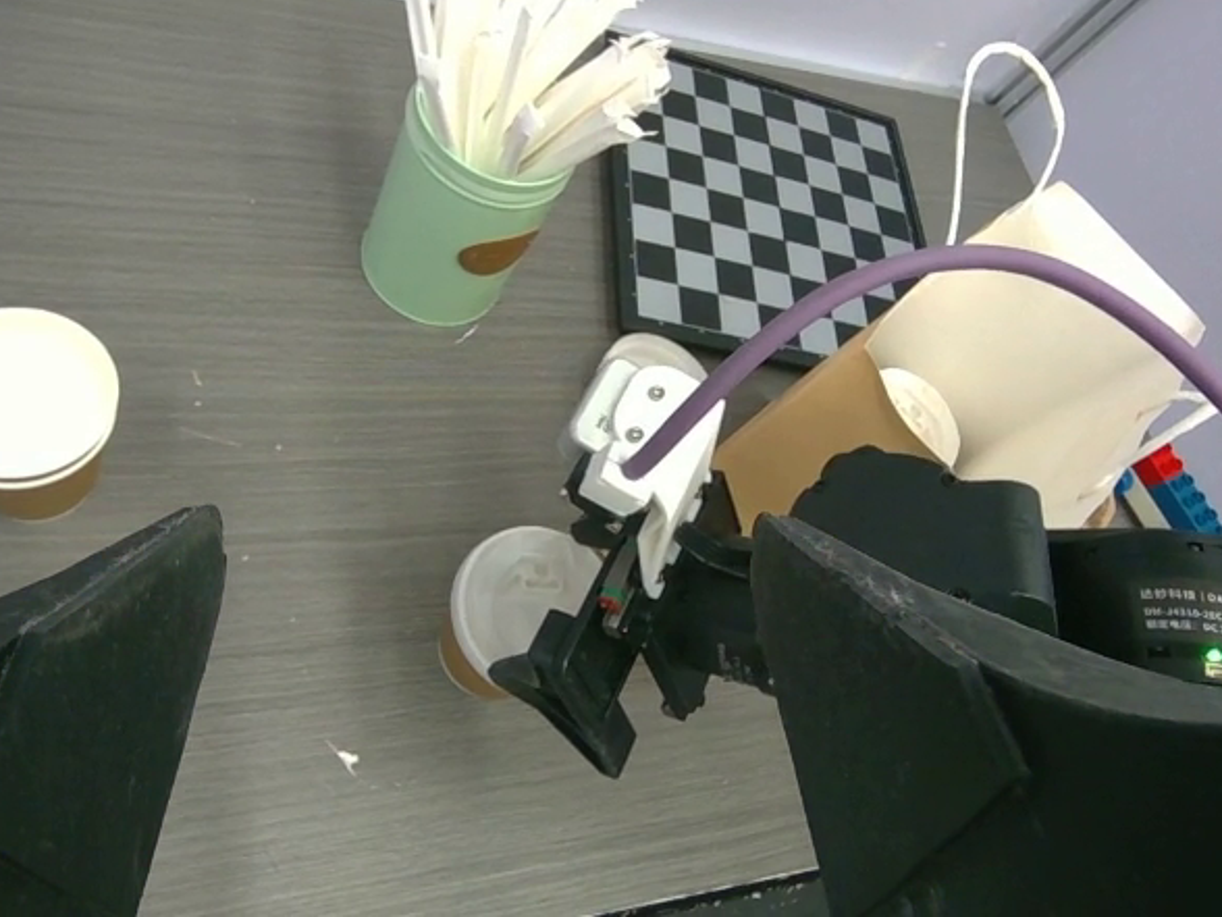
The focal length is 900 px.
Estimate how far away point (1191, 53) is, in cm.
85.1
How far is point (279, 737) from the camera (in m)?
0.49
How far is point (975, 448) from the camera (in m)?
0.40
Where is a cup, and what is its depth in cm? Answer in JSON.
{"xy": [454, 221], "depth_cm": 53.7}
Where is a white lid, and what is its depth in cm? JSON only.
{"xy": [13, 387], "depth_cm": 41.6}
